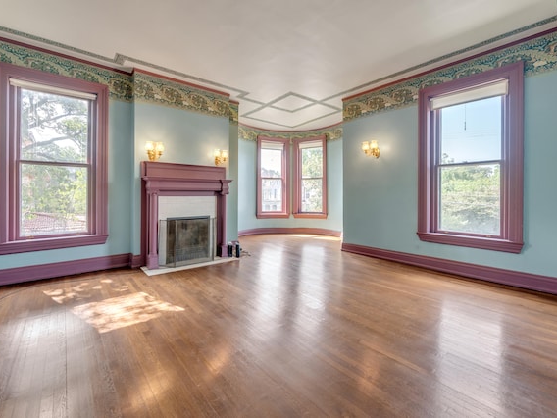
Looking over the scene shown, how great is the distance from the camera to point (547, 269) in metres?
3.57

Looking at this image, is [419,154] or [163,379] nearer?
[163,379]

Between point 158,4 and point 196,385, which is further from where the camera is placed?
point 158,4

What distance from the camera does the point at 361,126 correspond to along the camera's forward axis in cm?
562

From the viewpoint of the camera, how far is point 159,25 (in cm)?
327

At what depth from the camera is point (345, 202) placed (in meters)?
5.94

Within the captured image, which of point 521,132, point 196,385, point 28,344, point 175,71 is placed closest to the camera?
point 196,385

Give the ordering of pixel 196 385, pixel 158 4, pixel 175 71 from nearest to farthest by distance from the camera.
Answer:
pixel 196 385 < pixel 158 4 < pixel 175 71

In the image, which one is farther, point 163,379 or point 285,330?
point 285,330

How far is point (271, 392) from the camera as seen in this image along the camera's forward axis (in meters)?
1.66

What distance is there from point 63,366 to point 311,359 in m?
1.77

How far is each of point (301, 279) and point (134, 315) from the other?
7.21 feet

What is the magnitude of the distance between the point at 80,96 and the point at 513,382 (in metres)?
5.85

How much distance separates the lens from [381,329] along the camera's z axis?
2.51 m

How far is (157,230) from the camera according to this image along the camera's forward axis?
4476mm

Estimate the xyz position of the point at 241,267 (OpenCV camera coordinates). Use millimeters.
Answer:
(-635, 992, 4622)

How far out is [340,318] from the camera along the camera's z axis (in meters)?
2.71

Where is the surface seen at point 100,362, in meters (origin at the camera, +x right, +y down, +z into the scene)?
(-1.29, 1.11, 1.93)

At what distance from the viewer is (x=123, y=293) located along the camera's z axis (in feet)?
10.8

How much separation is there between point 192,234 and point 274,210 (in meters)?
4.12

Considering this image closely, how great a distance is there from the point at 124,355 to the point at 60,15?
378cm

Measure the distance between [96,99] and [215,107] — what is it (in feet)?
6.48

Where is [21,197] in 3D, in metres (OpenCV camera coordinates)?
(-3.60, -0.16, 3.68)
